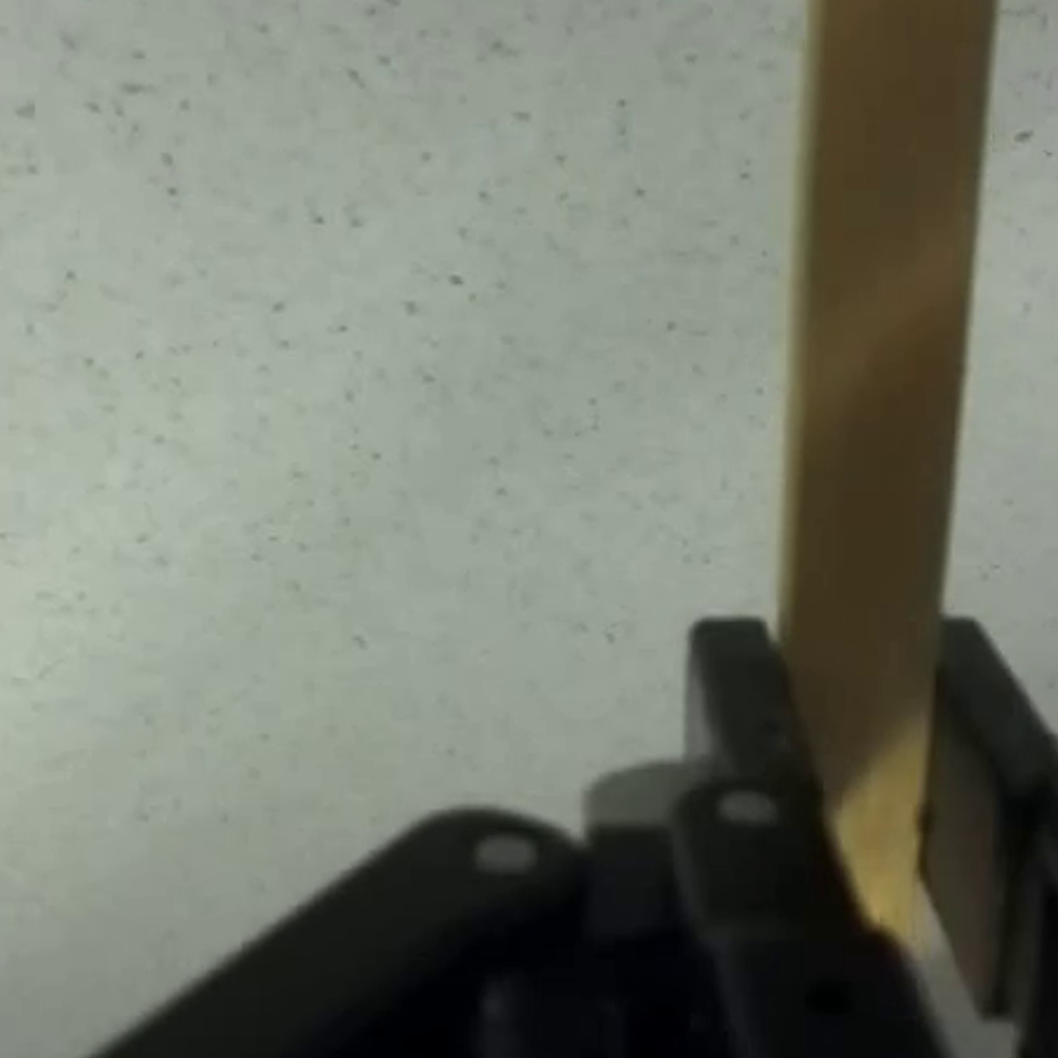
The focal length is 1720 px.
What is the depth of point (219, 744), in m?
0.414
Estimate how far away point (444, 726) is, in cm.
42.7
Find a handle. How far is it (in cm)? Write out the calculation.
Position in the image: (894, 184)
Endpoints: (792, 301), (970, 308)
Apparent span = √((970 − 792)² + (308 − 301)²) = 178 px
Real span ≈ 1.4 cm
Depth = focal length × real span ÷ apparent span = 1720 × 1.4 ÷ 178 = 13.5 cm
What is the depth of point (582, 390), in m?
0.345
